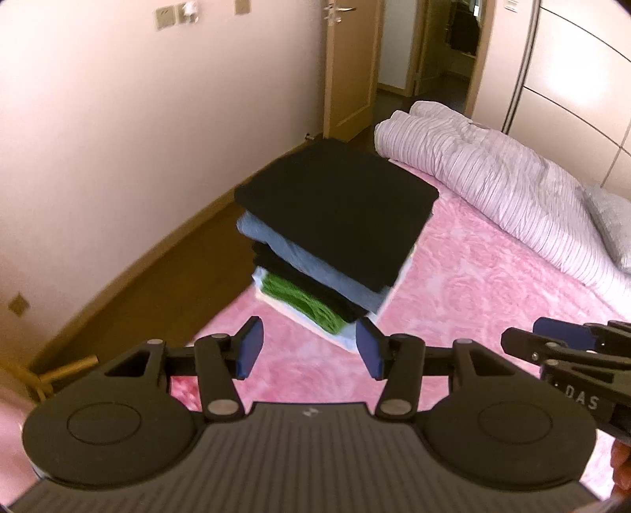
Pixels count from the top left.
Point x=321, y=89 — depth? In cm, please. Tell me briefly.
172.4 cm from the camera.

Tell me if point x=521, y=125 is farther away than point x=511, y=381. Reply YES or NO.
YES

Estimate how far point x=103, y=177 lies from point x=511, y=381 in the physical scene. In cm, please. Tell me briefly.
121.1 cm or so.

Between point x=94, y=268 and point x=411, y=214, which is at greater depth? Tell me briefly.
The more distant is point x=94, y=268.

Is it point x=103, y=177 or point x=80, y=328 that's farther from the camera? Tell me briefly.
It would be point x=80, y=328.

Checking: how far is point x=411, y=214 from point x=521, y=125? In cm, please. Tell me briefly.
I'd say 189.9 cm.

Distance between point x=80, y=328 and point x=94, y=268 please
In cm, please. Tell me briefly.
I'd say 31.2 cm.

